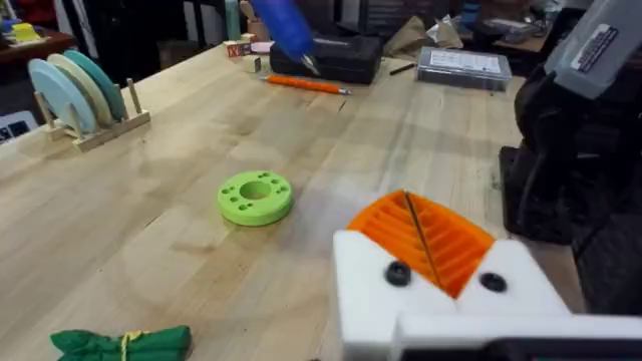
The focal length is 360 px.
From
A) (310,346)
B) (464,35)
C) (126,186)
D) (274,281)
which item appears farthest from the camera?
(464,35)

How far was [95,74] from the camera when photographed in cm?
52.2

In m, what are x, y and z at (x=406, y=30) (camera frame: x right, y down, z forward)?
(0.404, -0.699, 1.664)

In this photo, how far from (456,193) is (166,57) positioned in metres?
2.338

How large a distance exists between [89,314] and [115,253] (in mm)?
72

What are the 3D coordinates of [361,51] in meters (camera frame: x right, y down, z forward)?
(0.096, -0.291, 0.803)

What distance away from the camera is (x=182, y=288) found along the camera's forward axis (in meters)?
0.343

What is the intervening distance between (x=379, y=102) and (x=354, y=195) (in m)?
0.306

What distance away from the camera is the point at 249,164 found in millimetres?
517

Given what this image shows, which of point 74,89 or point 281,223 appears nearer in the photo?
point 281,223

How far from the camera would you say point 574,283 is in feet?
1.198

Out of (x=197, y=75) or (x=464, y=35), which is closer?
(x=197, y=75)

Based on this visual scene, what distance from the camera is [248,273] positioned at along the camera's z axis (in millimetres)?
360

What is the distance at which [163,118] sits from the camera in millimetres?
624

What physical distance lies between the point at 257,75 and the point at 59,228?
51.8cm

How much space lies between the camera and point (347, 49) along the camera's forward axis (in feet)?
2.660

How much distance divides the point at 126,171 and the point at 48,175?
98 millimetres

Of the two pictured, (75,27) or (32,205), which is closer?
(32,205)

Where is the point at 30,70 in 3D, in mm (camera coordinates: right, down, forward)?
(-395, -156, 501)

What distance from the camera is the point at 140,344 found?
0.903 ft

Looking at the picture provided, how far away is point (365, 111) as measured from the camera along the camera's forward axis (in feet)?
2.211

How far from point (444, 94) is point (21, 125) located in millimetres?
1438

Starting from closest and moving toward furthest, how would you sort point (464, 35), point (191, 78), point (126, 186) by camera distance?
point (126, 186) < point (191, 78) < point (464, 35)
